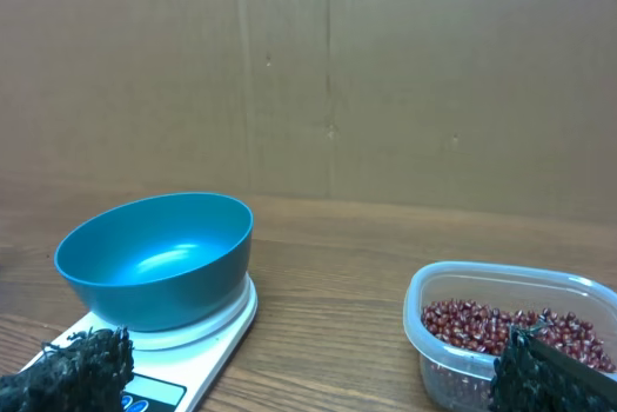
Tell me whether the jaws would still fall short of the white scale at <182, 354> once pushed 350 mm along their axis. Nope
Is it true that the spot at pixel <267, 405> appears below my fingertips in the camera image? Yep.
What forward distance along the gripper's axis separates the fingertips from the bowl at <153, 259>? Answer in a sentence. To be level with the bowl at <153, 259>, the gripper must still advance 0.27 m.
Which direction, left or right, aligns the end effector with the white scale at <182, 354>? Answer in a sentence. To reach the white scale at <182, 354>, the hand has to go left.
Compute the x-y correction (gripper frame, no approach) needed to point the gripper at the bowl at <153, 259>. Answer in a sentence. The alignment correction needed for the bowl at <153, 259> in gripper coordinates is 0.18 m to the left and 0.14 m down.
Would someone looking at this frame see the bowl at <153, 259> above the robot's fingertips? Yep.
